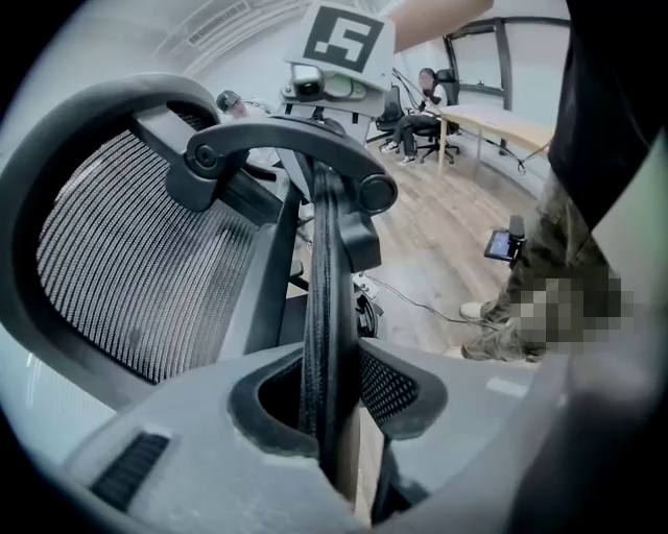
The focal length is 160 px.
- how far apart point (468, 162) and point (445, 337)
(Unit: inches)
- 83.0 in
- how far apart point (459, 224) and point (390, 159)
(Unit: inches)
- 61.8 in
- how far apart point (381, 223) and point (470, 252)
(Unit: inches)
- 30.2 in
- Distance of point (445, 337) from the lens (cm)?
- It's 75.3 cm away.
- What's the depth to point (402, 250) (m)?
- It's roughly 1.152 m from the lens.
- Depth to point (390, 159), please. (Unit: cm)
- It's 201.4 cm away.
